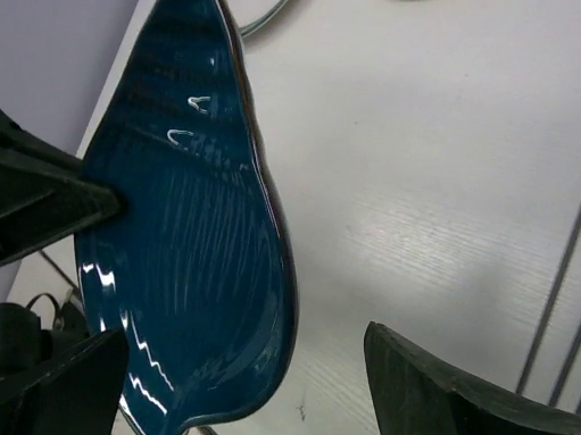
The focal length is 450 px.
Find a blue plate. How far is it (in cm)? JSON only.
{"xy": [189, 272], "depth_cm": 20.4}
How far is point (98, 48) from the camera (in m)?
0.700
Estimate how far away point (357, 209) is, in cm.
37.5
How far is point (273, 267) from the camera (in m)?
0.160
